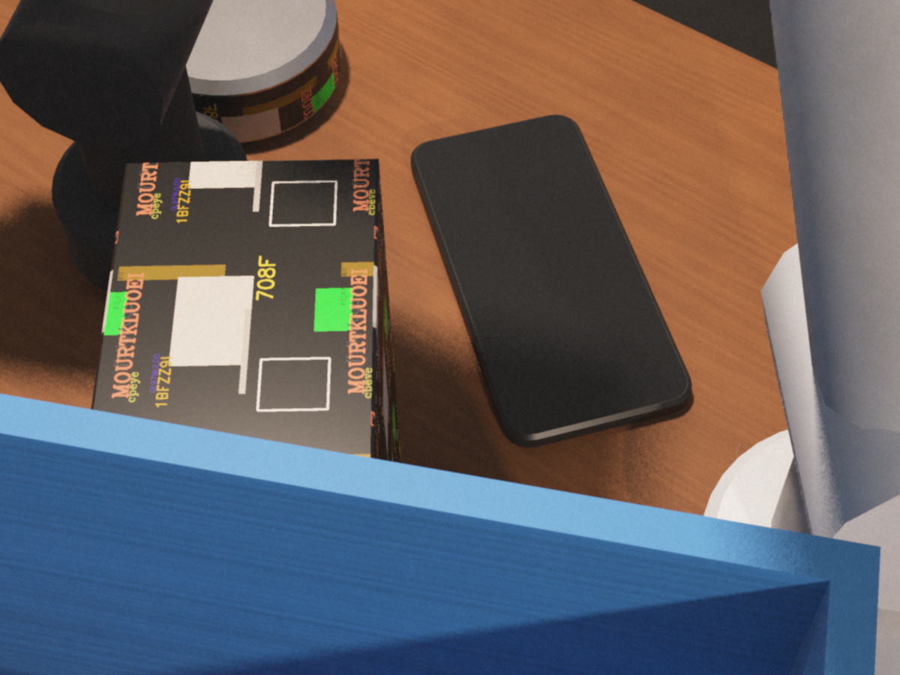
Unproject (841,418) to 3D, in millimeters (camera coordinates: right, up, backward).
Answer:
(96, -20, -370)

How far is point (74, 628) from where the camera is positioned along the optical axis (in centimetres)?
34.7

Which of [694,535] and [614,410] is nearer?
[694,535]

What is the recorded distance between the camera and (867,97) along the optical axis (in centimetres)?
26.5

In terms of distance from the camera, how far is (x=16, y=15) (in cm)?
46.9

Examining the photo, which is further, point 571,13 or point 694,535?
point 571,13

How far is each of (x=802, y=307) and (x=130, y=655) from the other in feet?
0.621

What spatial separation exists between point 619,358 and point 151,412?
0.751 ft

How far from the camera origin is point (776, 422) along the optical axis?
20.94 inches

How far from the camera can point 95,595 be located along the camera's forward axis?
328mm

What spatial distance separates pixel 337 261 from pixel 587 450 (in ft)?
0.589

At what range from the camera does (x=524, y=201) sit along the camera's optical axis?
580 millimetres

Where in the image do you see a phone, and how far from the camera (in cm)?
[547,282], 55.8 cm

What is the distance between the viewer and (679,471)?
52.1cm

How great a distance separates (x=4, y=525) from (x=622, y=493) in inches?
10.11

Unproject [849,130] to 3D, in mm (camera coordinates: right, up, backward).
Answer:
(72, 38, -275)

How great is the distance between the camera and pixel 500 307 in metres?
0.551
